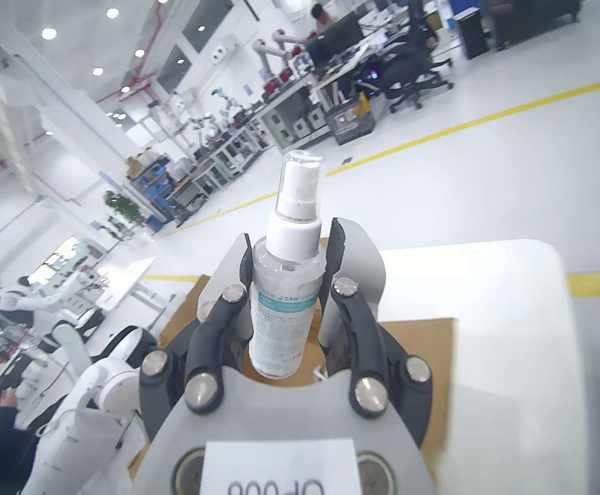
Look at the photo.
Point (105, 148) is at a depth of 540 centimeters.
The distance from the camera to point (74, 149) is 508 centimeters.
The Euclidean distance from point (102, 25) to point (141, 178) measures 352 centimeters.
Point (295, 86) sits 310 centimeters from the camera.
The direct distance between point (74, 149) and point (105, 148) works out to 64 centimeters.
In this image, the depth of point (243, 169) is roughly 529 centimeters.
